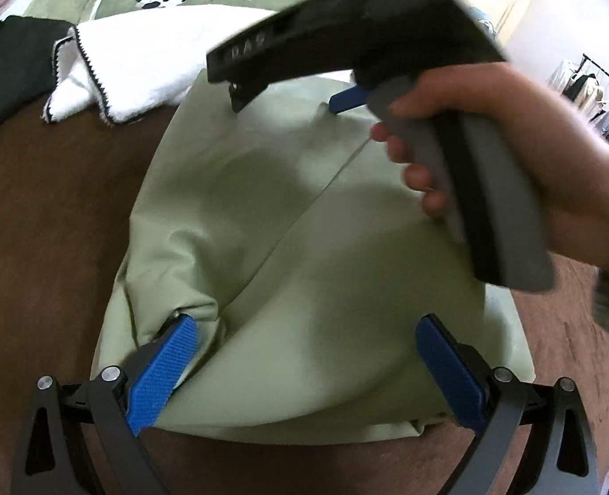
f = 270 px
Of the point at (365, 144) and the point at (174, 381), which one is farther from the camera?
point at (365, 144)
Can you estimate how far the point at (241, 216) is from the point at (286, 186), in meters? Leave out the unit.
0.034
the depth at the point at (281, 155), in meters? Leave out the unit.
0.172
